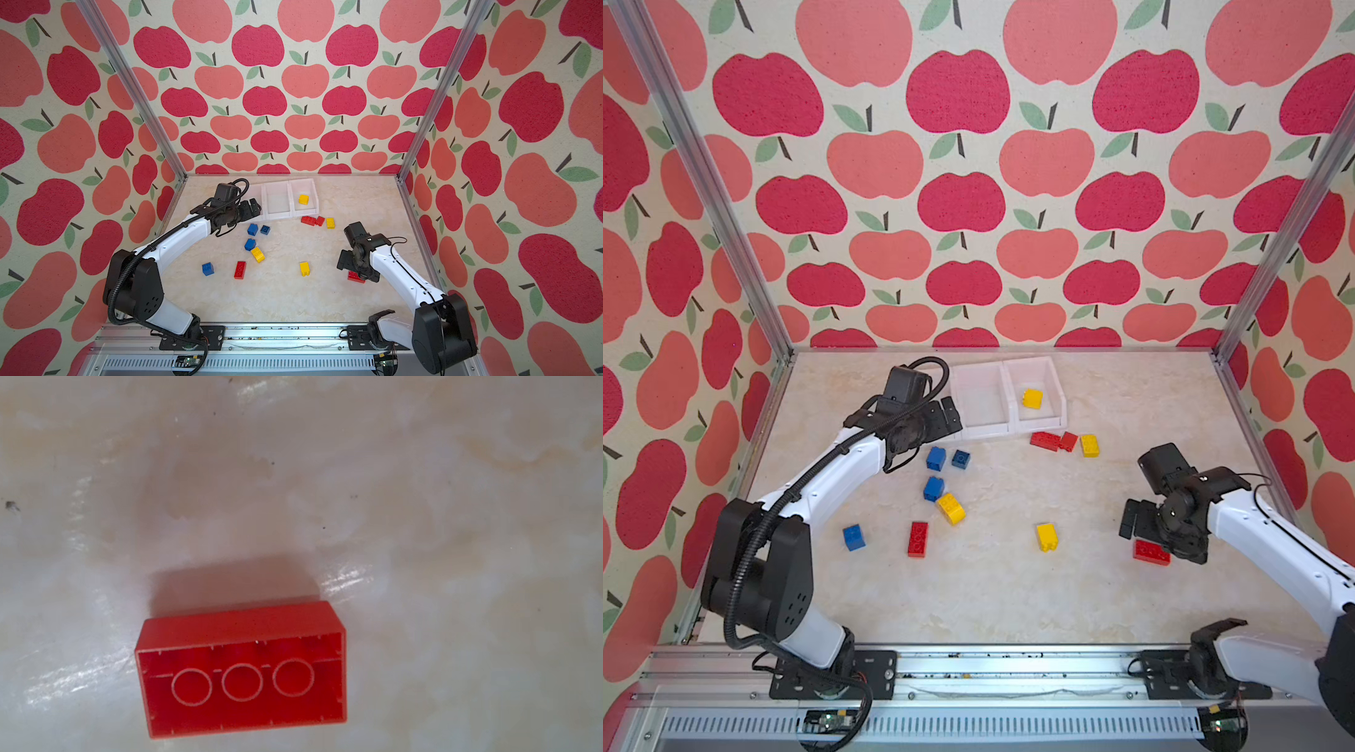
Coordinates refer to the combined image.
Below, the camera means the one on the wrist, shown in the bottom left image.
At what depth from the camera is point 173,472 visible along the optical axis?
0.126 meters

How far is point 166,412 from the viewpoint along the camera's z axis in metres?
0.120

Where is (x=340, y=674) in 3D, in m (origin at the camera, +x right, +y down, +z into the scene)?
(0.010, 0.032, 0.133)

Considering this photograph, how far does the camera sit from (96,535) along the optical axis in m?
0.125

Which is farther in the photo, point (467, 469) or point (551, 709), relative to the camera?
point (551, 709)

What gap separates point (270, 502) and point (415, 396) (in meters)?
0.052

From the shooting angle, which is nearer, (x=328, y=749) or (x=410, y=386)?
(x=410, y=386)

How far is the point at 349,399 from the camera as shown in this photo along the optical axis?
132 mm

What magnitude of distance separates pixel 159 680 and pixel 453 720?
4.54 inches

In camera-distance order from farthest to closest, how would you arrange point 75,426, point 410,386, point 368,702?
point 368,702, point 410,386, point 75,426

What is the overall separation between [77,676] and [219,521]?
0.252 ft

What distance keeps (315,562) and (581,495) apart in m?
0.086

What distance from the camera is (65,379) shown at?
110 millimetres

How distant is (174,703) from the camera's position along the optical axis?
126 millimetres

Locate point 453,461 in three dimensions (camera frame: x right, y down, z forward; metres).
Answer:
(0.045, -0.030, 0.145)

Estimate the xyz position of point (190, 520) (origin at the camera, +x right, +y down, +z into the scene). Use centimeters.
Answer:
(-3.7, -1.4, 13.1)

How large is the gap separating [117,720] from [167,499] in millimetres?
84

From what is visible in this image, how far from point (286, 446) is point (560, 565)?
10.1 centimetres

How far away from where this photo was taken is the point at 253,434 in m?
0.128

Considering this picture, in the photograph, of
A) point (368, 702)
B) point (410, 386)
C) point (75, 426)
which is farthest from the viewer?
point (368, 702)

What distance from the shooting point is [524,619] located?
0.553 feet

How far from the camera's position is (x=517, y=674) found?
0.175m

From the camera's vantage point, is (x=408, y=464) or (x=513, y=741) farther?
(x=513, y=741)
